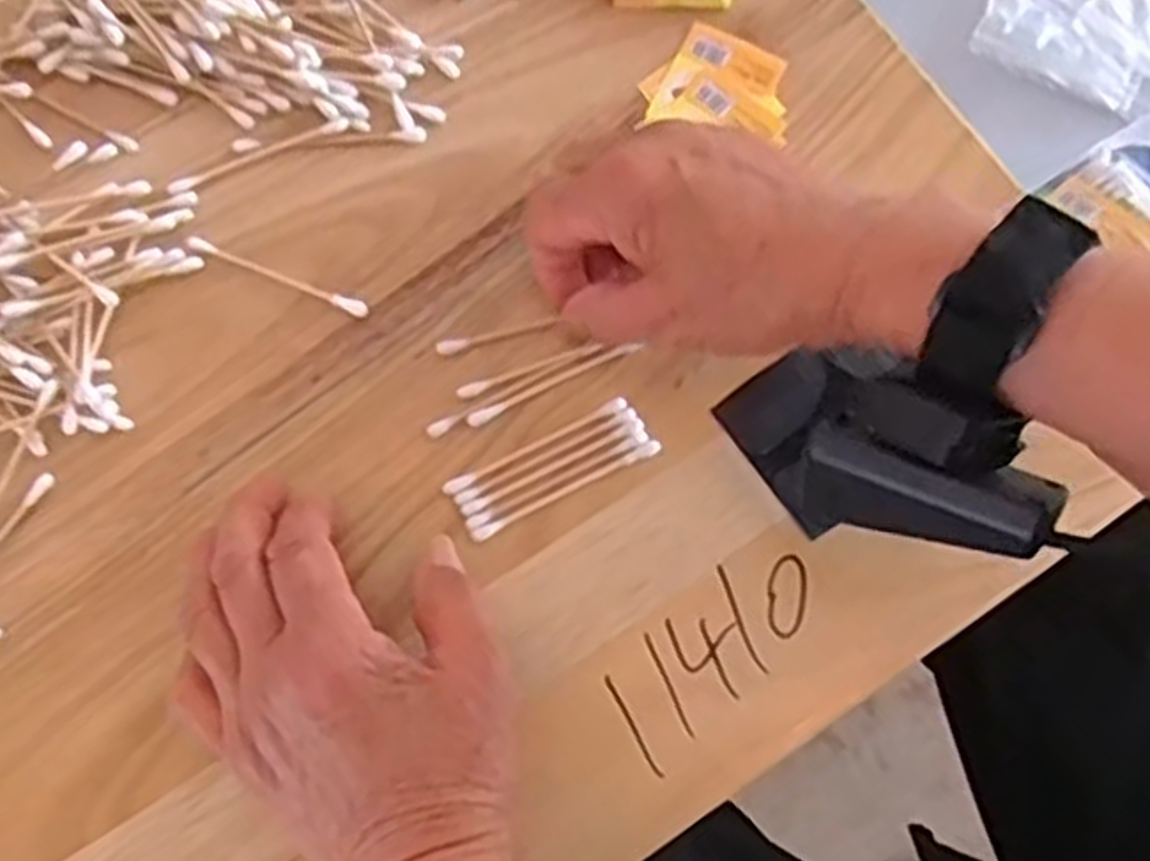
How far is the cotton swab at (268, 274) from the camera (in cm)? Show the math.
Opposite edges: (191, 245), (367, 313)
Real size ≈ 6.9 cm
Size in the image = √((367 − 191)² + (313 − 245)²) = 189 px
Focal length ≈ 1100 px
Depth = focal length × real size ÷ size in the image = 1100 × 6.9 ÷ 189 = 40.2 cm
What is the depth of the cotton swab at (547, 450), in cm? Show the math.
Opposite edges: (445, 494), (619, 413)
Real size ≈ 6.8 cm
Size in the image = √((619 − 445)² + (494 − 413)²) = 192 px
Depth = focal length × real size ÷ size in the image = 1100 × 6.8 ÷ 192 = 39.0 cm
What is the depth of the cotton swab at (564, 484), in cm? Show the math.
Opposite edges: (462, 525), (657, 440)
Real size ≈ 7.5 cm
Size in the image = √((657 − 462)² + (525 − 440)²) = 213 px
Depth = focal length × real size ÷ size in the image = 1100 × 7.5 ÷ 213 = 38.7 cm
